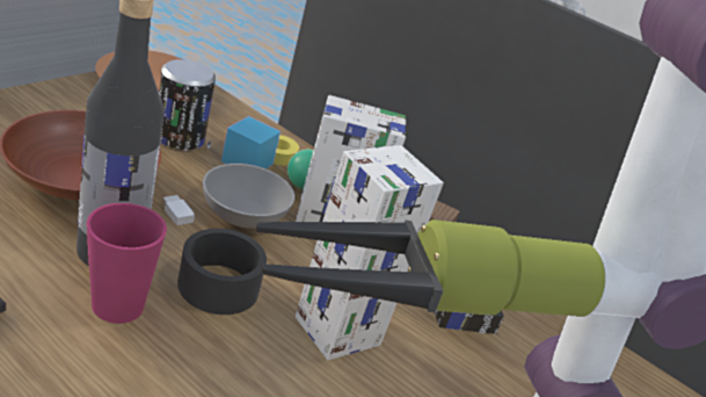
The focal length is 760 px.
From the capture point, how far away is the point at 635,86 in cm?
121.0

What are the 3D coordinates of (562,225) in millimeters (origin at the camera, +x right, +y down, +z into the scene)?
(369, 48, 1351)

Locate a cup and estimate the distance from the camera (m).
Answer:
(123, 266), 0.706 m

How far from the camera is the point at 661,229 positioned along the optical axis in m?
0.531

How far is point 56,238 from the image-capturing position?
0.840 meters

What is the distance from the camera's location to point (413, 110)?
1.474 metres

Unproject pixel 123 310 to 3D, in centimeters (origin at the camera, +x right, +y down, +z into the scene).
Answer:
(-23.0, 11.2, 74.6)

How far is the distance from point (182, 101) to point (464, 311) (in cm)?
61.8

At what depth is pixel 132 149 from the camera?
741 mm

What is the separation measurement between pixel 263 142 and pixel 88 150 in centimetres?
32.2

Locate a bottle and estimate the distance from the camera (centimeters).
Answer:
(122,121), 72.1 centimeters

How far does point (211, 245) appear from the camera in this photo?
2.805 ft

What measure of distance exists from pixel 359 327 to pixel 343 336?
2.0cm

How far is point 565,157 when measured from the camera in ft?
4.307

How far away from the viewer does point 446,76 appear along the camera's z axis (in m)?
1.408

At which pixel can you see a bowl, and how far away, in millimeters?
[247,194], 1002 millimeters
